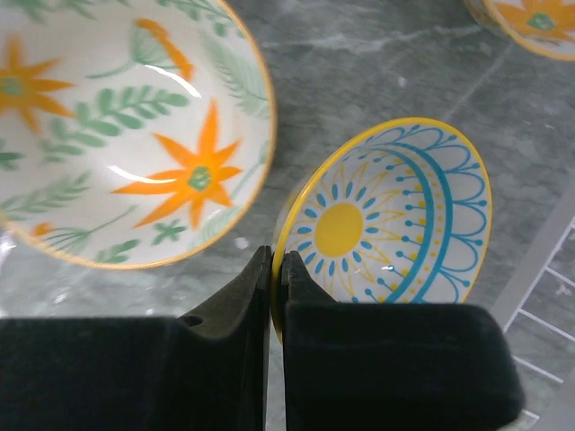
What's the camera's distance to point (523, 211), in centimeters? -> 23.3 centimeters
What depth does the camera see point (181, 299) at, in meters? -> 0.209 meters
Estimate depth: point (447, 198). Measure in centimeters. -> 18.3 centimeters
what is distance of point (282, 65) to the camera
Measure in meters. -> 0.191 meters
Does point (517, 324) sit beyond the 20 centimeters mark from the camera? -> yes
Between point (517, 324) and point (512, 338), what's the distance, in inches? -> 0.4 inches
